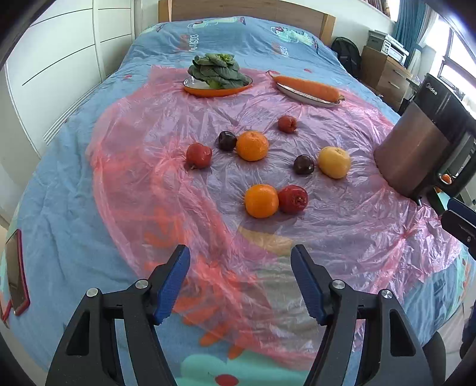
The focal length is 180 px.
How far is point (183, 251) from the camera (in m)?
0.106
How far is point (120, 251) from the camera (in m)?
0.153
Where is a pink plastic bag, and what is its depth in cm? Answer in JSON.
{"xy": [371, 236], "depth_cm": 18.8}
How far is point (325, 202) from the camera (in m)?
0.217
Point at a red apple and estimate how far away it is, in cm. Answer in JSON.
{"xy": [293, 197], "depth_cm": 19.4}
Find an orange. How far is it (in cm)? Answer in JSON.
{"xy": [261, 202], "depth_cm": 18.9}
